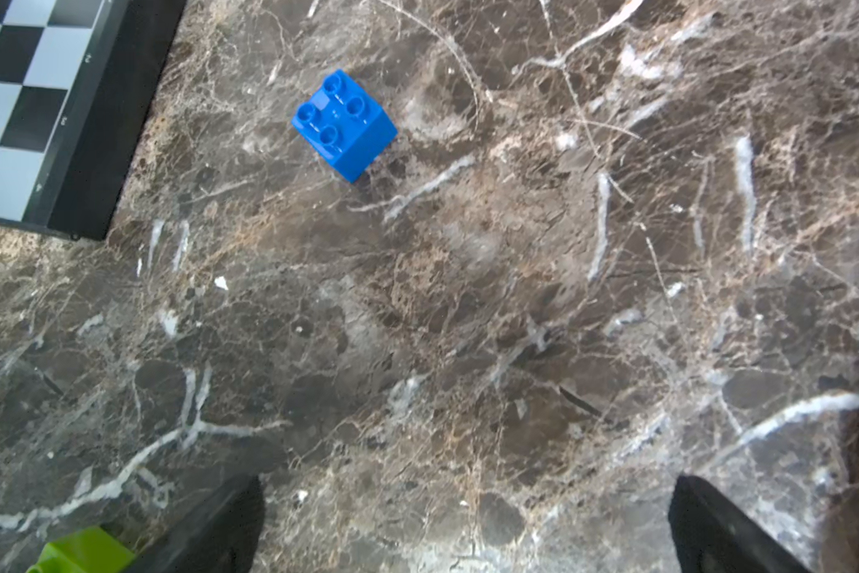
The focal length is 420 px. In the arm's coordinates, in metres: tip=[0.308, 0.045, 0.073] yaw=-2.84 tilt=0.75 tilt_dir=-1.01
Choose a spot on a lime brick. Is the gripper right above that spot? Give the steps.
Lime brick: at (73, 571)
Where the gripper would land: (505, 443)
Gap right in the picture ≈ -0.167 m
Gap up in the picture ≈ -0.048 m
Picture right, in the arm's axes = (cos(yaw), sin(yaw)) = (cos(-2.84), sin(-2.84)) = (-0.955, -0.297)
Picture up, in the arm's axes = (-sin(yaw), cos(yaw)) = (0.297, -0.955)
Move = gap right · picture right + gap up · picture up = -0.167 · (-0.955, -0.297) + (-0.048) · (0.297, -0.955) = (0.145, 0.095) m
Target = tip + move = (0.308, 0.045) + (0.145, 0.095) = (0.453, 0.140) m
Distance to move = √(0.145² + 0.095²) = 0.173 m
Lined up (within 0.02 m)? 0.173 ≥ 0.02, so no
